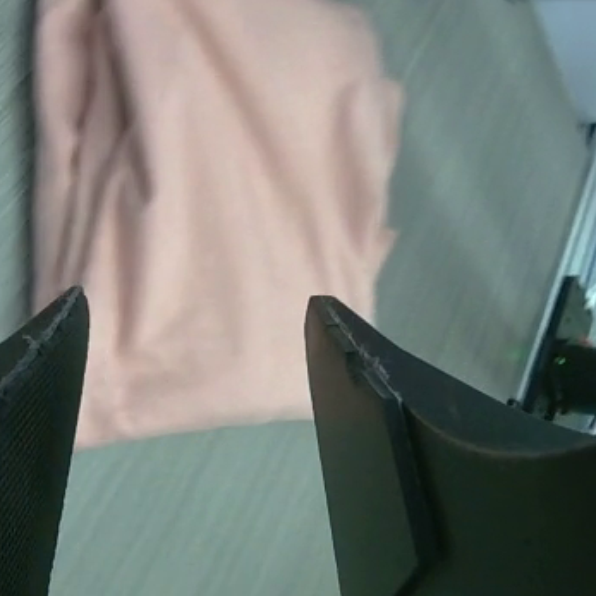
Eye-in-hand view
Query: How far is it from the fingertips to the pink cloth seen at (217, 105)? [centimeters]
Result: Approximately 16.0cm.
